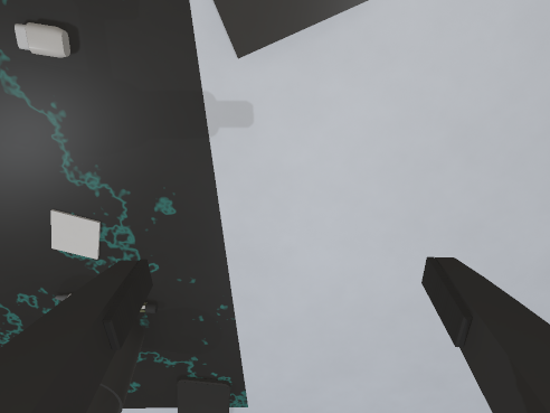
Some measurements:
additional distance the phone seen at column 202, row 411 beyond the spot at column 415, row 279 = 11 cm
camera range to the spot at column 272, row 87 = 32 cm
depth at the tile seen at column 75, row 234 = 39 cm
